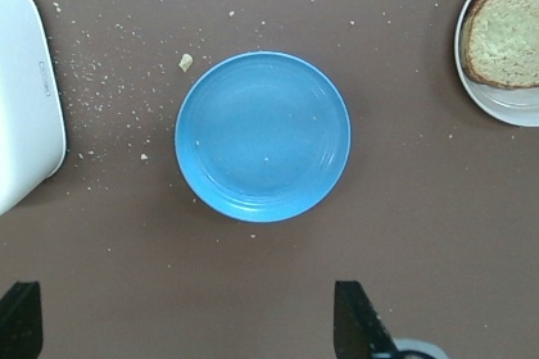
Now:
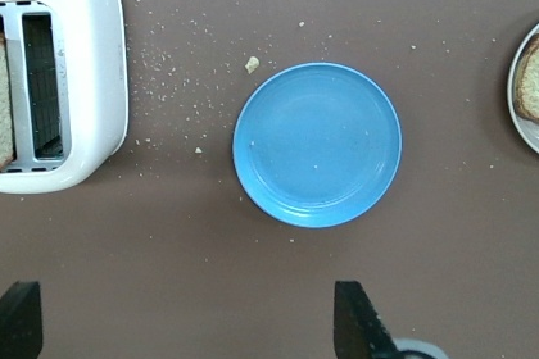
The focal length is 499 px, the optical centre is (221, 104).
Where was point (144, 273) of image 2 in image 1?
[108, 286]
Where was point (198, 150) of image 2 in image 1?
[143, 157]
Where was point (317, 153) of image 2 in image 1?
[266, 144]
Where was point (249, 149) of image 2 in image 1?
[195, 149]
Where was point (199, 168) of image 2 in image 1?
[147, 175]
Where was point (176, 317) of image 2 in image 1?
[147, 326]
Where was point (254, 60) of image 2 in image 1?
[187, 58]
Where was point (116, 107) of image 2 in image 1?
[42, 126]
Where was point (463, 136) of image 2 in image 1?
[417, 108]
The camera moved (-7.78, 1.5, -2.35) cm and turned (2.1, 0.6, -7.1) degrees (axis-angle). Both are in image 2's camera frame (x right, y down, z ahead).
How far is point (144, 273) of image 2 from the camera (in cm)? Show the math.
In image 1: (108, 286)
Lens distortion: small
Without the rotation = (108, 286) rotated by (-2.1, -0.6, 7.1) degrees = (78, 291)
Disparity in x = 78 - 144 = -66 px
Pixels from centre = 78 - 221 = -143 px
Depth = (focal length * move right - pixels from centre * move ahead) / disparity = (499 * (-7.78) - (-143) * (-2.35)) / (-66) = (-3882.22 - 336.05) / (-66) = -4218.27 / (-66) = 63.9 cm
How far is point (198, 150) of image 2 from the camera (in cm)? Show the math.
In image 1: (143, 157)
Lens distortion: small
Without the rotation = (143, 157) rotated by (-2.1, -0.6, 7.1) degrees = (130, 165)
Disparity in x = 130 - 198 = -68 px
Pixels from centre = 130 - 221 = -91 px
Depth = (focal length * move right - pixels from centre * move ahead) / disparity = (499 * (-7.78) - (-91) * (-2.35)) / (-68) = (-3882.22 - 213.85) / (-68) = -4096.07 / (-68) = 60.2 cm
